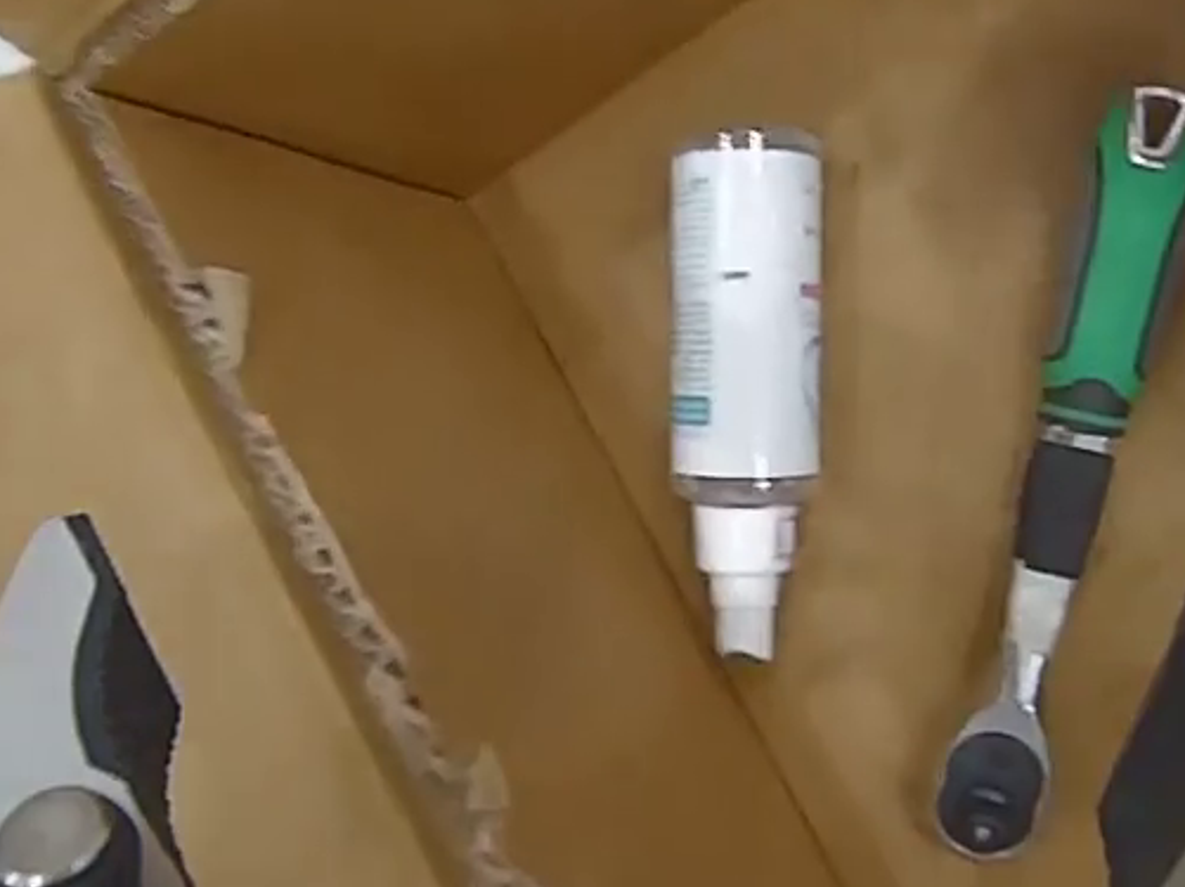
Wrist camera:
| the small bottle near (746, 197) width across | 3.8 centimeters |
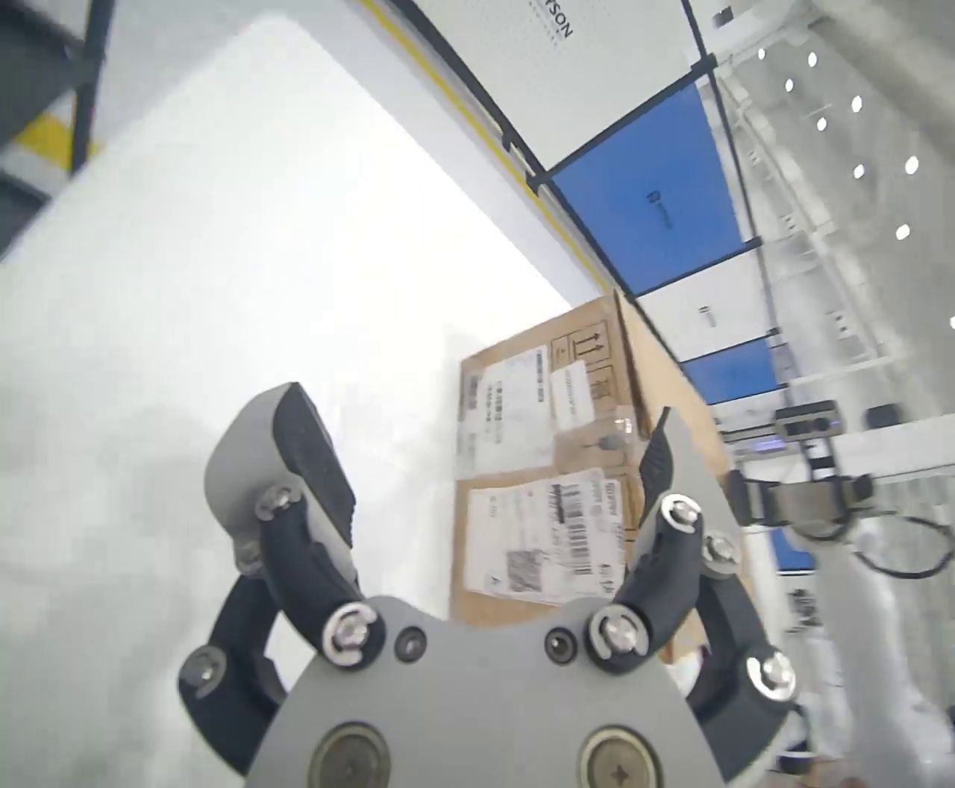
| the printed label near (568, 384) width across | 2.6 centimeters |
